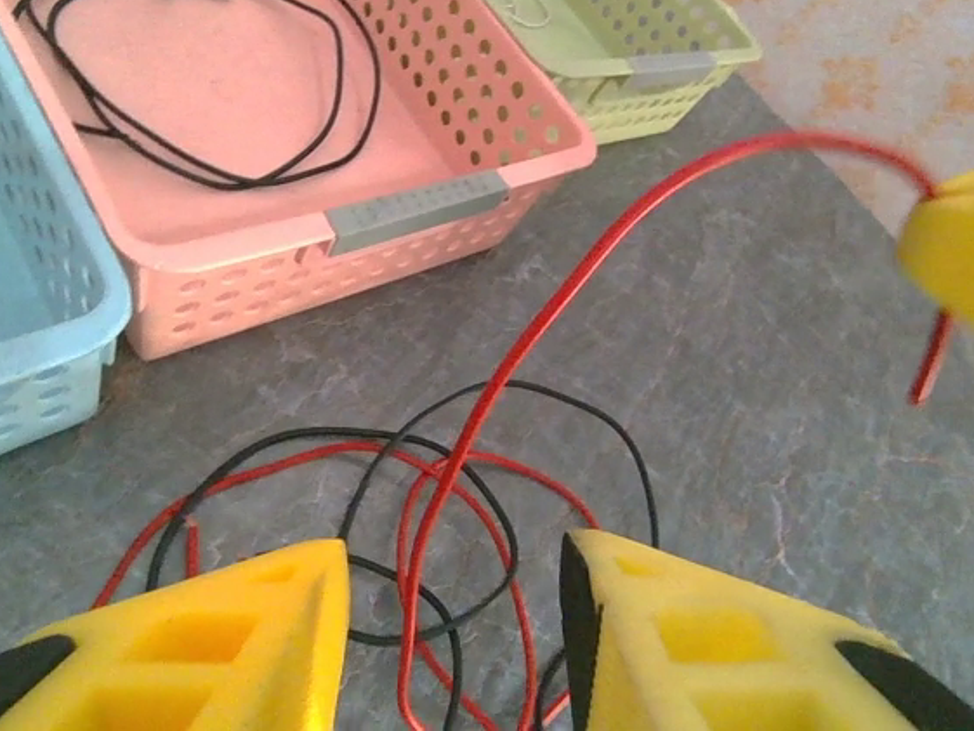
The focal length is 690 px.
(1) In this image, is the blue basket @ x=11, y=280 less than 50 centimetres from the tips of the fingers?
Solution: yes
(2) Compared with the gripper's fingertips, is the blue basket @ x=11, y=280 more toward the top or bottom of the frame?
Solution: top
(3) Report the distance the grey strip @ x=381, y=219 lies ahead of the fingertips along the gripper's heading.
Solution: ~15.7 centimetres
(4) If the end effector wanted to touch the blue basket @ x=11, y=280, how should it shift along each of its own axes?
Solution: left by 16.8 centimetres; down by 2.8 centimetres; forward by 16.6 centimetres
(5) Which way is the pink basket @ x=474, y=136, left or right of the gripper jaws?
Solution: right
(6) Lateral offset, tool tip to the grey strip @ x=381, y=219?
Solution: left by 2.6 centimetres
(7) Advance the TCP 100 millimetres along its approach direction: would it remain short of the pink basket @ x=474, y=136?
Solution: yes
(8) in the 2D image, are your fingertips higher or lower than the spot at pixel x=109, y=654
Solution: higher
